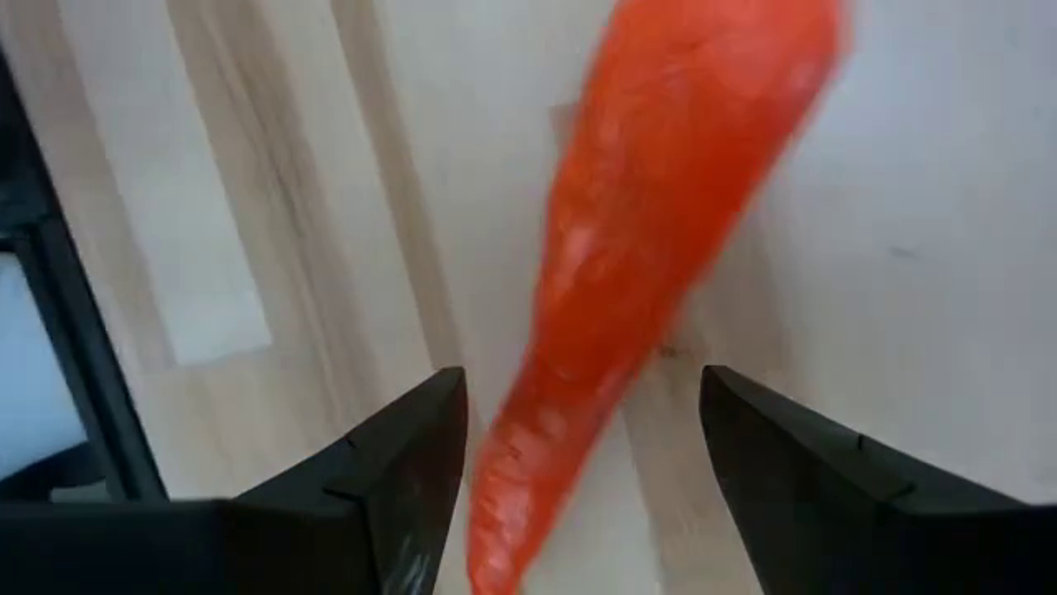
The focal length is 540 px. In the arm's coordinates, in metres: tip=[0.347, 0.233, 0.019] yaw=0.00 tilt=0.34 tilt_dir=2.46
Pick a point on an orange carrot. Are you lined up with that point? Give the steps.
Orange carrot: at (663, 248)
Spot straight below the gripper: (586, 392)
Offset right in the image ≈ 0.015 m
Offset up in the image ≈ 0.030 m
Image right, in the arm's axes = (cos(yaw), sin(yaw)) = (cos(0.00), sin(0.00)) = (1.000, 0.000)
Image up, in the arm's axes = (-sin(yaw), cos(yaw)) = (0.000, 1.000)
Move = offset right × image right + offset up × image up = 0.015 × (1.000, 0.000) + 0.030 × (0.000, 1.000) = (0.015, 0.030) m
New position = tip + move = (0.347, 0.233) + (0.015, 0.030) = (0.362, 0.263) m
Length of the move = √(0.015² + 0.030²) = 0.034 m
Lined up (within 0.02 m)? 0.034 ≥ 0.02, so no
